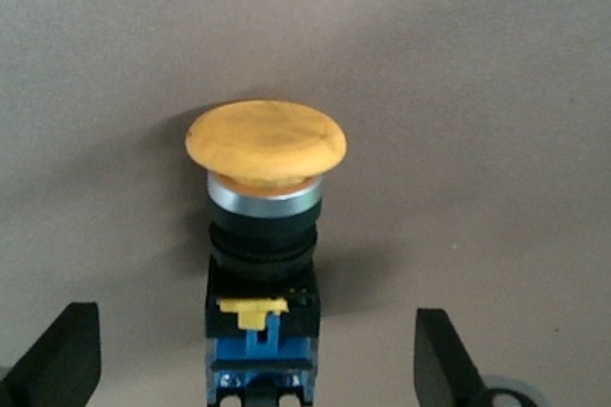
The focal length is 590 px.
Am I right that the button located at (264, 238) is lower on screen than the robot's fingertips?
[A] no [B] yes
[A]
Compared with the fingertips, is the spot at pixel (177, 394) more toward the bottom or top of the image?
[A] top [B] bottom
[B]
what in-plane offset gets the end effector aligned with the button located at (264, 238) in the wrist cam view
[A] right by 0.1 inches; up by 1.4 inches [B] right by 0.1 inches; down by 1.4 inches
[A]
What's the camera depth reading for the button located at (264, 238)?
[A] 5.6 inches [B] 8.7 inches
[A]
